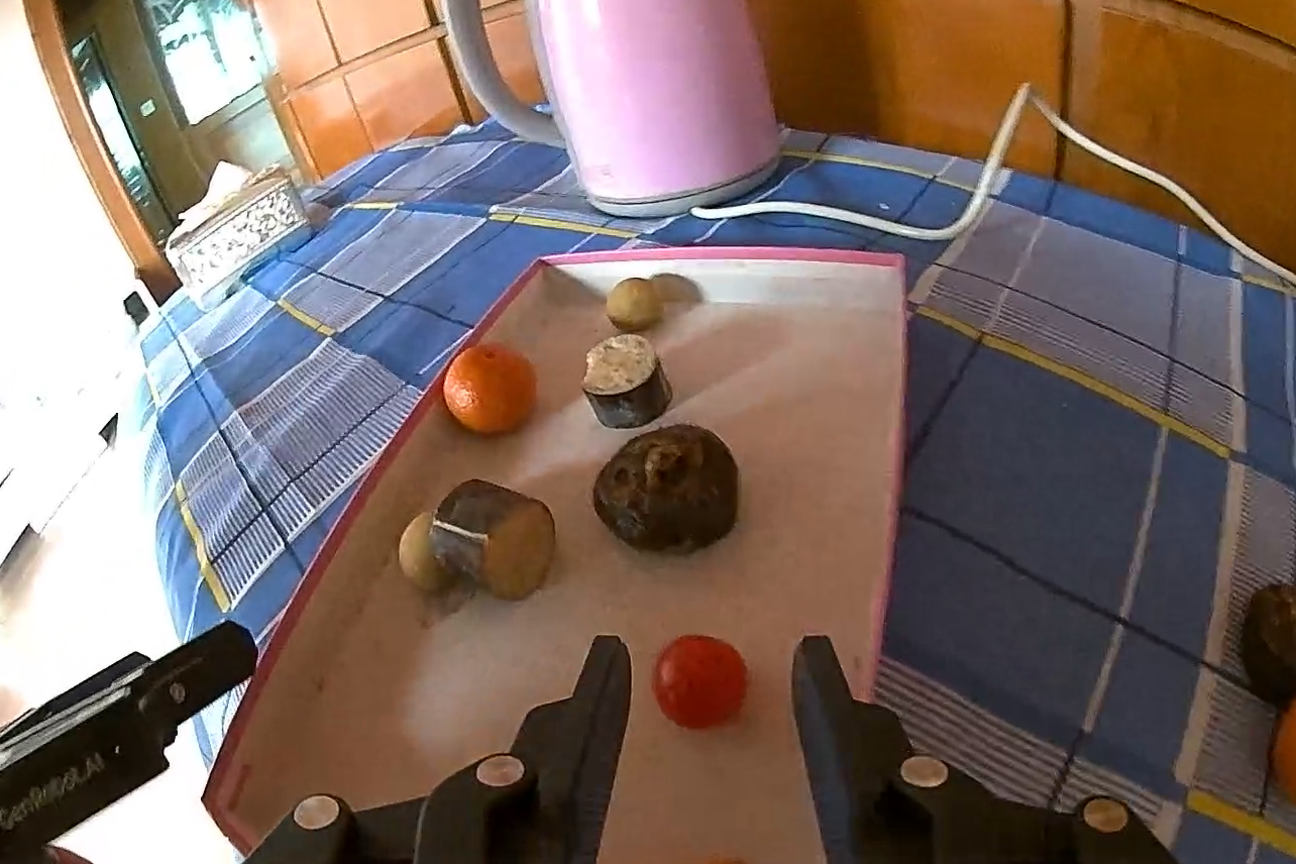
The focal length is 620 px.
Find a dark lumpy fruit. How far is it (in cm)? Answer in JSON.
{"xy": [666, 488], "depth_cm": 19.2}
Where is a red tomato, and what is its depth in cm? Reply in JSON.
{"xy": [702, 679], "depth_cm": 15.2}
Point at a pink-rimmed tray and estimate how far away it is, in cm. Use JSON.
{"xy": [893, 430], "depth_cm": 19.0}
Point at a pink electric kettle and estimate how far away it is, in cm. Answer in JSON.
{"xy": [649, 36], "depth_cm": 29.0}
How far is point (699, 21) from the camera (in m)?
0.289
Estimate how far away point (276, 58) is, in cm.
87.0
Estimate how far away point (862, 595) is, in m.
0.184
